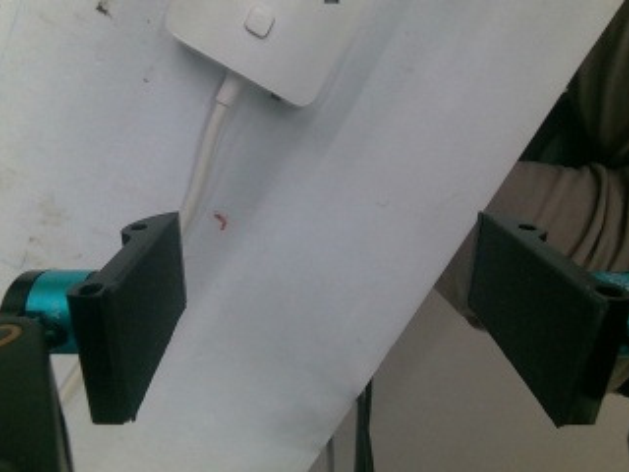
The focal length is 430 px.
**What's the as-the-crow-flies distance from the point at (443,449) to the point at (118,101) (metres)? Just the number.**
1.272

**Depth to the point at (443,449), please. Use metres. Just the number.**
1.210

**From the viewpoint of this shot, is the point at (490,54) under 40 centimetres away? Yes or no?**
yes

